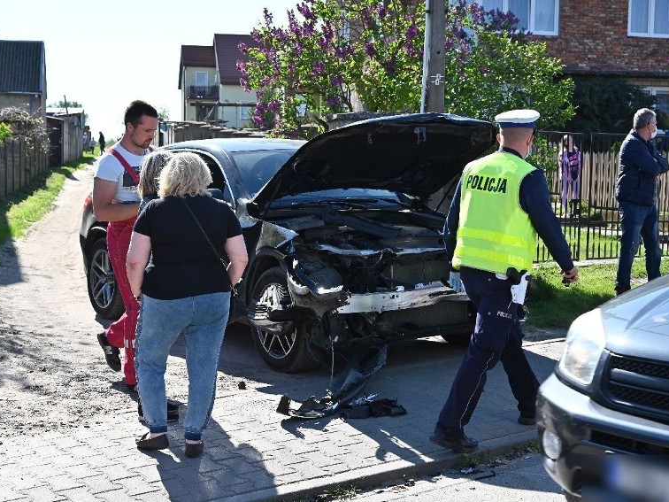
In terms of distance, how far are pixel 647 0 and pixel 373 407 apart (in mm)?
24519

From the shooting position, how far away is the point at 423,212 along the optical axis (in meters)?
8.55

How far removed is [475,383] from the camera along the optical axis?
581 cm

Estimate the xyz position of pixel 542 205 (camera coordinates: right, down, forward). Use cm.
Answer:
(118, -25, 568)

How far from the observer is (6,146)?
23272 mm

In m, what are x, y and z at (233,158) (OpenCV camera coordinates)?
(-0.86, -0.79, 8.51)

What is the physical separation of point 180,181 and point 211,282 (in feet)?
1.92

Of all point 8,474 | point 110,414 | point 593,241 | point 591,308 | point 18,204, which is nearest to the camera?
point 8,474

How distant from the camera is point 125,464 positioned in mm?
5536

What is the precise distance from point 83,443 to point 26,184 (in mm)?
23387

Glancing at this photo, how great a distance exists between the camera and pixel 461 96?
11.2m

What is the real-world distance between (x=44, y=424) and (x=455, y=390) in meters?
2.58

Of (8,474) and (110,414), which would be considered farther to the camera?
(110,414)

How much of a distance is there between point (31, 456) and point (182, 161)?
186 centimetres

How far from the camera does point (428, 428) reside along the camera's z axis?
6277mm

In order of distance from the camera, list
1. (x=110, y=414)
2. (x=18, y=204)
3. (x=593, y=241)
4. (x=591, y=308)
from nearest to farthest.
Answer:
(x=110, y=414), (x=591, y=308), (x=593, y=241), (x=18, y=204)

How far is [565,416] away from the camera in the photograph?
14.2 feet

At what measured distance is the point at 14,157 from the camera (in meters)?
24.6

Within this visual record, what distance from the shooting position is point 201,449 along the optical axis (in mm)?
5727

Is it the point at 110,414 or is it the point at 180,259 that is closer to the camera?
the point at 180,259

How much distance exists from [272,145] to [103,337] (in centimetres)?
251

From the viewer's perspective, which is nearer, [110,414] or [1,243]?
[110,414]

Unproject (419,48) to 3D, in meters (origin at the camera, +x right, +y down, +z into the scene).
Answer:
(1.07, -2.57, 12.75)
